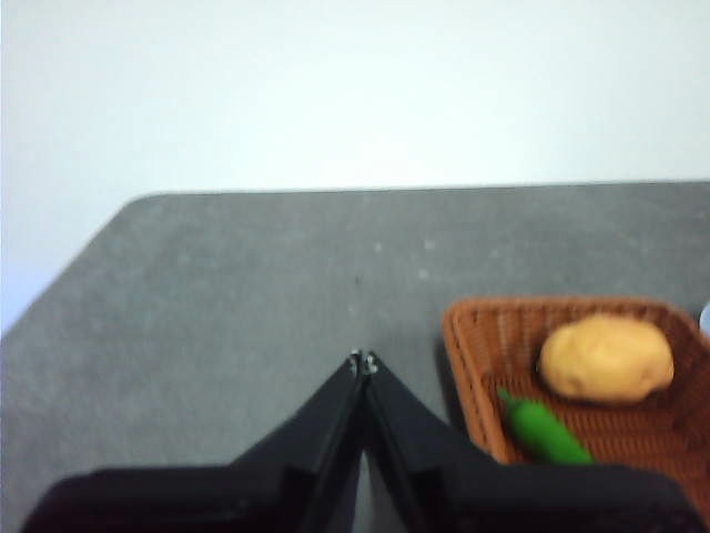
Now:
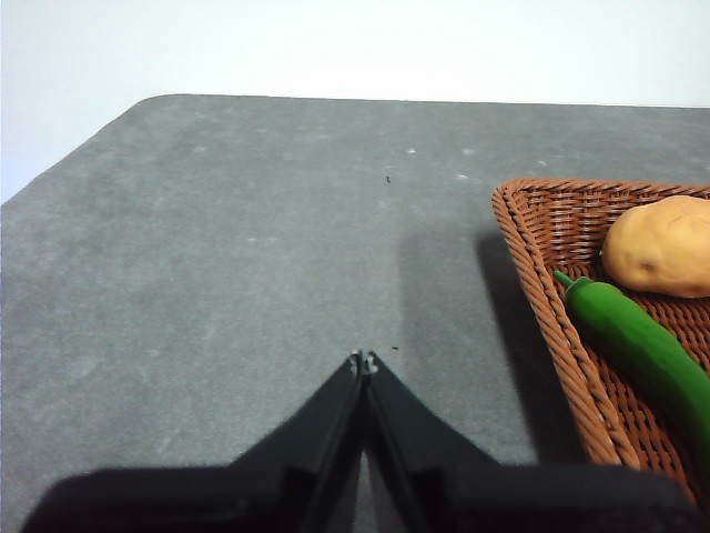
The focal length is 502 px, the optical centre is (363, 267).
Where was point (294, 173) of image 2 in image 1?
[271, 280]
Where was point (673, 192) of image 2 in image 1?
[597, 309]
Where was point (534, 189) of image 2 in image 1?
[477, 312]
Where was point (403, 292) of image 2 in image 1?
hidden
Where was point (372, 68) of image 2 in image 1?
[340, 163]
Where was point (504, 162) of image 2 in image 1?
[461, 256]
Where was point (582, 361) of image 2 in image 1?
hidden
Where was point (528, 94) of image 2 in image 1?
[484, 178]
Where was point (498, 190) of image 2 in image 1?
[446, 314]
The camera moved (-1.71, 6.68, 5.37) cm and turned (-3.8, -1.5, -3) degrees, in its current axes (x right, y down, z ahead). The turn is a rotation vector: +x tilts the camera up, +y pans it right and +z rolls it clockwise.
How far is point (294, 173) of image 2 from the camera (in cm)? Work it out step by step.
Same point in image 1: (271, 280)
Lens distortion: small
With the camera's turn undone = (271, 280) rotated by (3.8, 1.5, 3) degrees = (285, 242)
Shift in y = 242 − 173 = 69 px
Pixels from centre = 242 − 267 = -25 px
Depth = (focal length × move down − pixels from centre × move ahead) / shift = (502 × 6.68 − (-25) × 5.37) / 69 = (3353.36 − (-134.25)) / 69 = 3487.61 / 69 = 50.5 cm
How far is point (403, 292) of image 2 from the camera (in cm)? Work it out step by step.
Same point in image 1: hidden, so can't triangulate
Depth ≈ 35.1 cm
